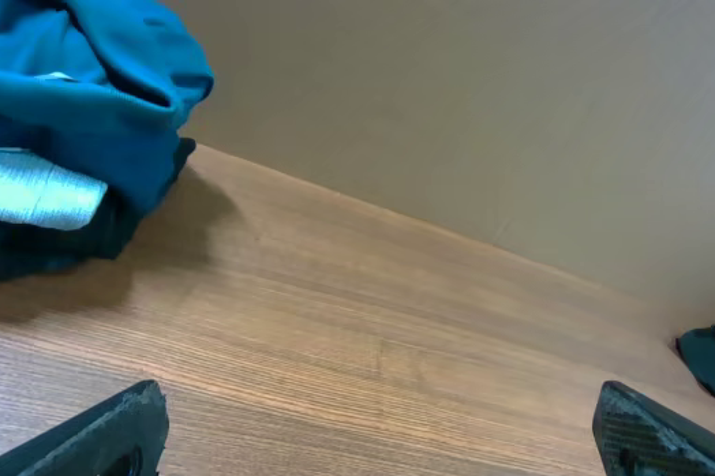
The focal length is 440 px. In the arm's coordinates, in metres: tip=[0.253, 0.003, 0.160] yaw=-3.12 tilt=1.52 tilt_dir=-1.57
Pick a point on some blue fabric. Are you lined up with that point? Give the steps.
Blue fabric: pixel (97, 120)
Where the gripper would land if lowered straight down: below the image
Gap right in the image ≈ -0.174 m
Gap up in the image ≈ 0.221 m
Image right, in the arm's axes = (cos(yaw), sin(yaw)) = (cos(-3.12), sin(-3.12)) = (-1.000, -0.022)
Image up, in the arm's axes = (-sin(yaw), cos(yaw)) = (0.022, -1.000)
Move = gap right × image right + gap up × image up = -0.174 × (-1.000, -0.022) + 0.221 × (0.022, -1.000) = (0.179, -0.217) m
Goal = tip + move = (0.253, 0.003) + (0.179, -0.217) = (0.432, -0.214) m
Length of the move = √(0.179² + (-0.217)²) = 0.281 m
Lined up (within 0.02 m)? 0.281 ≥ 0.02, so no
